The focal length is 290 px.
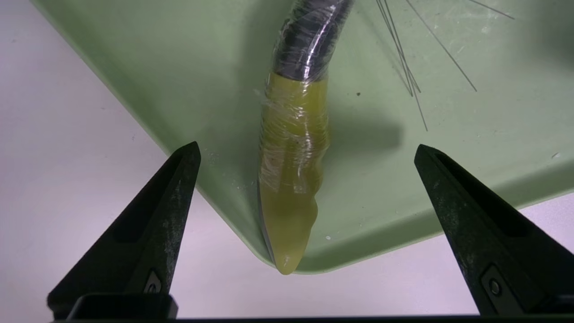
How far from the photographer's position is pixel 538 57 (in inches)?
4.58

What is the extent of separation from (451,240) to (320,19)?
0.085 m

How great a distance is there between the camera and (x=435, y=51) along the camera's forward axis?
117 millimetres

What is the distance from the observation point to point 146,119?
0.136 m

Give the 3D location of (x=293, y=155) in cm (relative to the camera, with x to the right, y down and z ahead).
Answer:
(0.3, -0.3, 11.2)

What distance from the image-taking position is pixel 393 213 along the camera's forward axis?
0.161 m

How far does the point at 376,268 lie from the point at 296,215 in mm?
92

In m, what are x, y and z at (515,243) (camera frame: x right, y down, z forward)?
(0.058, 0.020, 0.072)

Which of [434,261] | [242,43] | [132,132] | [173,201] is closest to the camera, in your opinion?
[173,201]

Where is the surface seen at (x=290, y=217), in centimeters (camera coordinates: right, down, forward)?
(0.2, 2.4, 13.0)

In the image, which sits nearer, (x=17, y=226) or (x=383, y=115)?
(x=383, y=115)

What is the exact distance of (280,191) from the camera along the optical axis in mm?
122

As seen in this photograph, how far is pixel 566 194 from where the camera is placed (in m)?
0.137

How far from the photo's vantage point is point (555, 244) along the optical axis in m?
0.071

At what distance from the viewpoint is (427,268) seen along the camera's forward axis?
185 mm

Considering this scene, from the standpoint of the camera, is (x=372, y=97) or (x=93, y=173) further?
(x=93, y=173)

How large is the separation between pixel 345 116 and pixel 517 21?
0.242 feet

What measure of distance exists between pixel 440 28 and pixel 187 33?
102 millimetres

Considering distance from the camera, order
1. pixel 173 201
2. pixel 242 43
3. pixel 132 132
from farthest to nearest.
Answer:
pixel 132 132 > pixel 242 43 > pixel 173 201

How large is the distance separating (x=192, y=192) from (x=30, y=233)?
0.157 meters

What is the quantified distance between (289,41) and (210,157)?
78 mm

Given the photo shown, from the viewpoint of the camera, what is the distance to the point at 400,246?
0.160 metres

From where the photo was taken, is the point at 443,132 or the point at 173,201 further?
the point at 443,132
